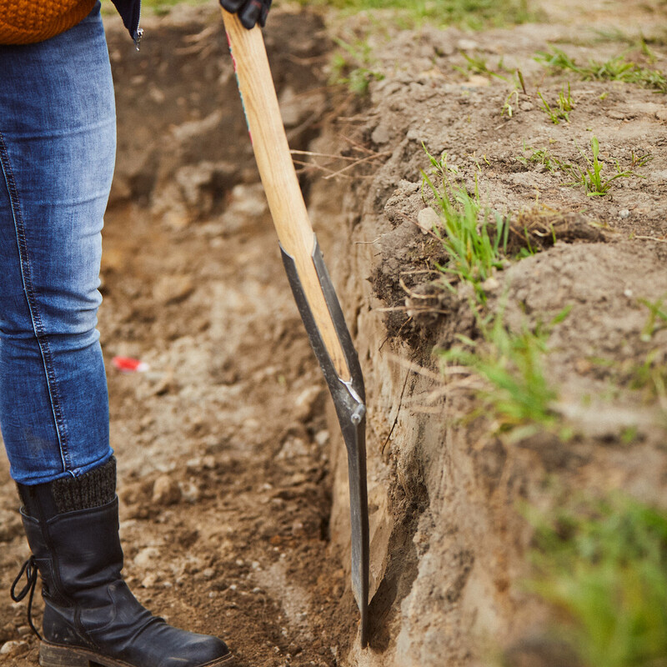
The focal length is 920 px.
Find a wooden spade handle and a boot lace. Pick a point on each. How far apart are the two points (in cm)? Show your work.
Wooden spade handle: pixel (279, 174), depth ~ 118.5 cm
Boot lace: pixel (27, 589), depth ~ 129.5 cm
Gap across the image ~ 66.9 cm
Depth gap = 129.5 - 118.5 = 11.0 cm
Straight-line distance = sqrt(gap across the image**2 + depth gap**2) = sqrt(66.9**2 + 11.0**2) = 67.8 cm
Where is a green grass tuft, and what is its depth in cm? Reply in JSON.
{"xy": [465, 228], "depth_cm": 113.2}
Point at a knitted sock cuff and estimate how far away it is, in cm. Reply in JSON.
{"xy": [86, 488], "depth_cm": 123.5}
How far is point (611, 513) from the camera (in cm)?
88.1
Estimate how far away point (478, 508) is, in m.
1.02
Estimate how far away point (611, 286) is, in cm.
105.5
